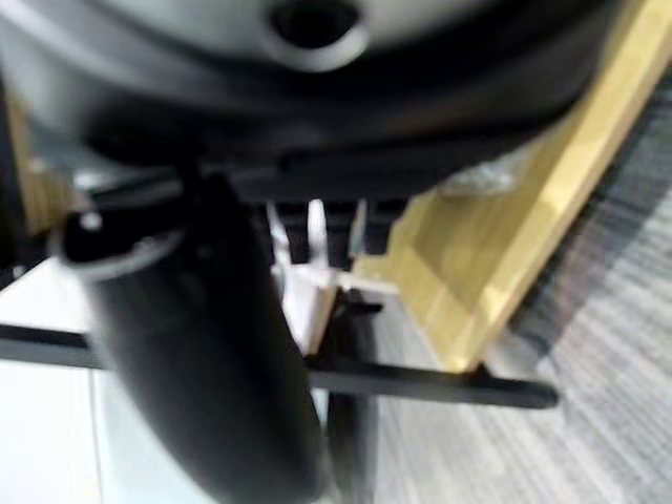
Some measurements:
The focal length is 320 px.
the spot at (555, 133) distance from viewpoint: 0.288 meters.
the spot at (480, 155) to the spot at (209, 442) dist: 0.078 meters.
est. distance the spot at (316, 184) to the spot at (258, 433): 0.053 meters.
the spot at (209, 442) observed depth: 0.062 meters.
the spot at (429, 170) depth value: 0.067 meters.
the spot at (429, 170) to the spot at (555, 133) dist: 0.301 meters.
